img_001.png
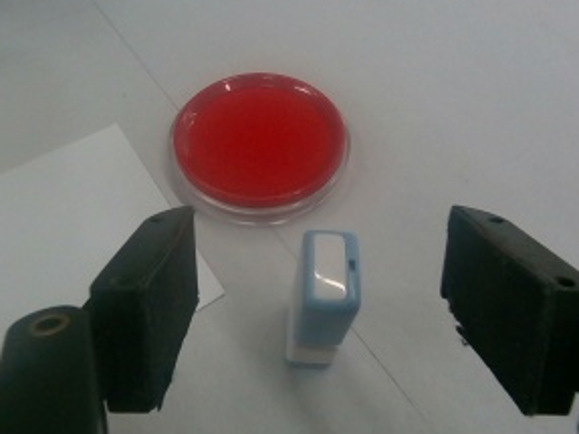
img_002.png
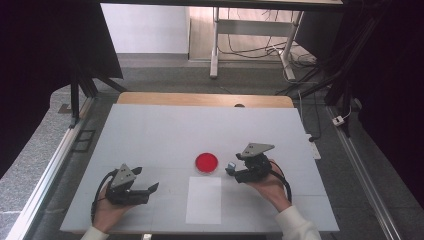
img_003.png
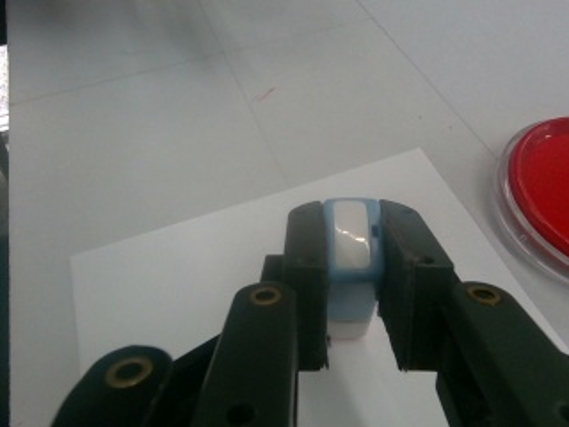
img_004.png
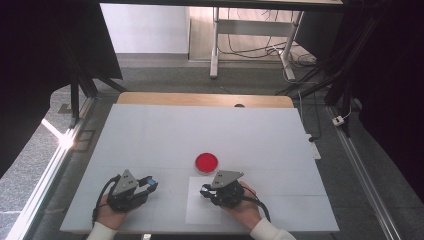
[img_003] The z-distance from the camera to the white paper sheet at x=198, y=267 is 14.5 centimeters.
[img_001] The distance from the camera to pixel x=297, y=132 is 19.6 centimeters.
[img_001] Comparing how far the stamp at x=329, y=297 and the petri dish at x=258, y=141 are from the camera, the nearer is the stamp.
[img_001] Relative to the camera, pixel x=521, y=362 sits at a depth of 7.5 centimeters.
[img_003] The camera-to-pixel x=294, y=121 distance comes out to 18.3 centimeters.
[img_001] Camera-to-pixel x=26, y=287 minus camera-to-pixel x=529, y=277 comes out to 9.6 centimeters.
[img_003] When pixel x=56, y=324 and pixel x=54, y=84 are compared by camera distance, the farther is pixel x=54, y=84.
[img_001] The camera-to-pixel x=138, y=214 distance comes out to 18.6 centimeters.
